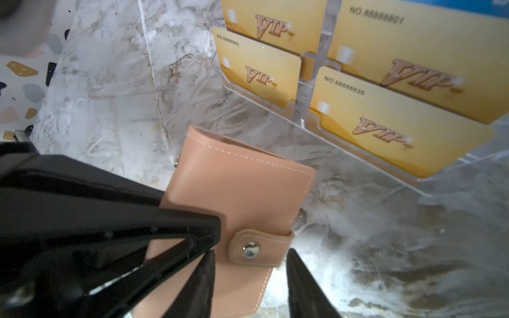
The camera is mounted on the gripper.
Query: Up or down, going by the wrist camera, to point the end effector at the salmon-pink card holder at (237, 187)?
Result: up
Query: What's the remaining forward stroke to the salmon-pink card holder at (237, 187)?
Result: roughly 0.012 m
Query: What's the sideways correction so the jaws line up with the salmon-pink card holder at (237, 187)?
Result: 0.006 m to the left
